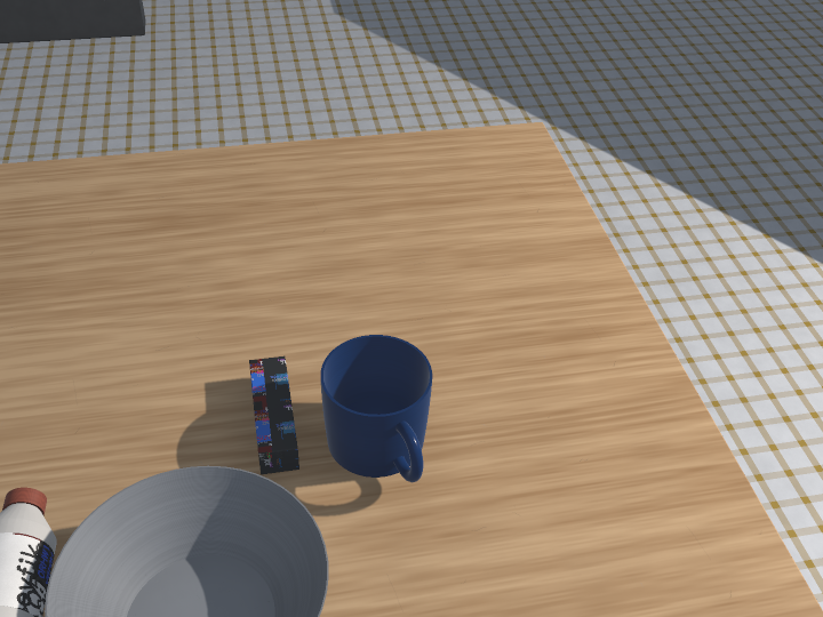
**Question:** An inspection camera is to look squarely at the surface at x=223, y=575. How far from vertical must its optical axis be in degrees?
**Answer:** 0

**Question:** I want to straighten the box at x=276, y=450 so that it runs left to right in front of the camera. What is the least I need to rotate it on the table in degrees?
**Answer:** 79

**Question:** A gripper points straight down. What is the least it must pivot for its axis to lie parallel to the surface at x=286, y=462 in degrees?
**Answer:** 0

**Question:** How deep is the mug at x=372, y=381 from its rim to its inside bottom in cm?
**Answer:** 7.5

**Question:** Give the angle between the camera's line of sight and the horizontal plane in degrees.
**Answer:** 43

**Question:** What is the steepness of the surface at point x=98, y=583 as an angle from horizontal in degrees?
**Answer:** 55

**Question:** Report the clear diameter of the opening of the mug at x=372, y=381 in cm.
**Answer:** 8.6

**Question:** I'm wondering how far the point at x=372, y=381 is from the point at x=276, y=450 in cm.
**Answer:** 11.0

